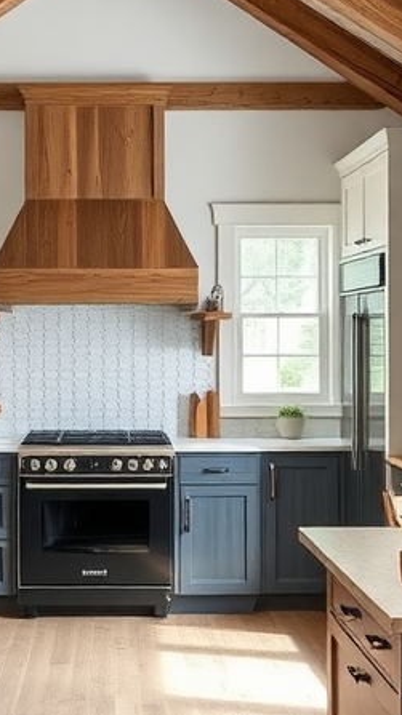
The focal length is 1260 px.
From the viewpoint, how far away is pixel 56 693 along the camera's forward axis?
5210 mm

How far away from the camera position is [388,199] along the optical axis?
20.3ft

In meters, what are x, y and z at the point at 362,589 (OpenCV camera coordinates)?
(0.38, 0.55, 3.10)

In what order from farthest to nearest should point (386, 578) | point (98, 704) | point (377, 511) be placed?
point (377, 511) > point (98, 704) > point (386, 578)

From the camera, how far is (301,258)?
7277 millimetres

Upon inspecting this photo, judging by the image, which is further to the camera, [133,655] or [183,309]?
[183,309]

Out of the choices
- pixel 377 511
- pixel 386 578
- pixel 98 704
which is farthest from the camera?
pixel 377 511

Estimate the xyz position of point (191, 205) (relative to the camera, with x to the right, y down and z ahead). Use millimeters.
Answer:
(-55, -870, 7166)

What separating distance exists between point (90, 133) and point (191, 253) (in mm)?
877

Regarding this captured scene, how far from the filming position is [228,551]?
6646mm

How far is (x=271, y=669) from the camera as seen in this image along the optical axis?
5.66 metres

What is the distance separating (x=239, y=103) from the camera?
712 centimetres

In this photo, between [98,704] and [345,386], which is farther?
[345,386]

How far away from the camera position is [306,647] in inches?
238

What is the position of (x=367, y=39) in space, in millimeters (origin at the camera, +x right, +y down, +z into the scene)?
(865, -1655, 6516)

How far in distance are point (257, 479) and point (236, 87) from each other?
2.21 meters

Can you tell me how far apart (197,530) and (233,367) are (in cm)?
103

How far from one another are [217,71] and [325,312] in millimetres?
1512

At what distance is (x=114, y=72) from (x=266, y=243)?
131 cm

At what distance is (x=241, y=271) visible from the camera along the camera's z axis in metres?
7.20

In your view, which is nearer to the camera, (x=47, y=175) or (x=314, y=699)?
(x=314, y=699)

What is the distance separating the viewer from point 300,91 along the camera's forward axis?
23.4 feet

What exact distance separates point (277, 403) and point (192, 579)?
1161mm
